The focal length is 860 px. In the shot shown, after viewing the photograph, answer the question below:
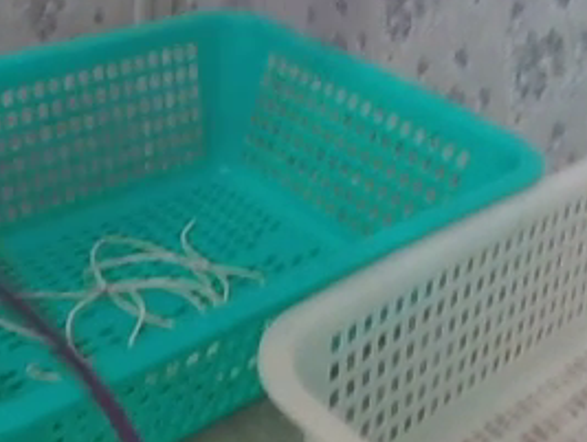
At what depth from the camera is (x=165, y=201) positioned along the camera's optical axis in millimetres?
578

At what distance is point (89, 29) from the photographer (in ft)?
2.656

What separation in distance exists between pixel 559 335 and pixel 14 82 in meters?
0.345

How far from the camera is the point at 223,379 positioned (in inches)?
14.83

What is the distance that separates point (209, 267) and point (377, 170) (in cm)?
11.7

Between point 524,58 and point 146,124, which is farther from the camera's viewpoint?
point 524,58

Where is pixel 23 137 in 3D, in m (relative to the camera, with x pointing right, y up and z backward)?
(-0.162, 0.050, -0.510)

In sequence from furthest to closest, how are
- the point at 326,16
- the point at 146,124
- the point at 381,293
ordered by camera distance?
the point at 326,16, the point at 146,124, the point at 381,293

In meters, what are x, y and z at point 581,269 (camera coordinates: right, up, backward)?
(0.160, -0.028, -0.500)

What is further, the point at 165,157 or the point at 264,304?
the point at 165,157

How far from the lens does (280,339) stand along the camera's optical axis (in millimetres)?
327

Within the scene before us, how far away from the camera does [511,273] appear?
44.5 centimetres

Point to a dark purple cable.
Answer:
(117, 418)

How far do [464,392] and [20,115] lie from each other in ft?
0.975

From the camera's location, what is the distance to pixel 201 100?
0.600m

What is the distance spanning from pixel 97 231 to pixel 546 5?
1.077 ft

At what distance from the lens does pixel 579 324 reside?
20.36 inches

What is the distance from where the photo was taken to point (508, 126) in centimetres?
64.5

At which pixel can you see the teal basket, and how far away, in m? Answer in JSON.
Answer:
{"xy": [89, 130], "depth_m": 0.542}
